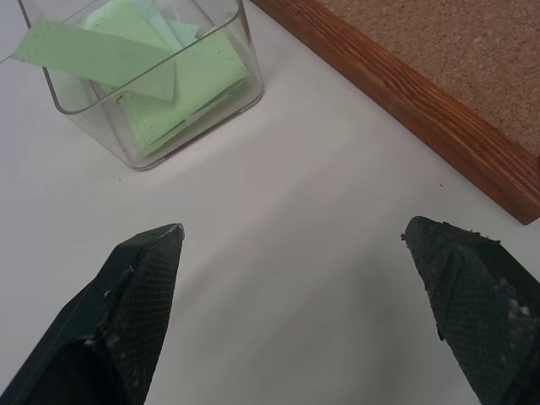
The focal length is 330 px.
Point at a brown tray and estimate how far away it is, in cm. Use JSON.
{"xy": [494, 162], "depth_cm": 14.4}
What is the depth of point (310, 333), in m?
0.141
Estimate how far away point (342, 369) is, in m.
0.129
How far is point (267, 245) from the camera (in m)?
0.164
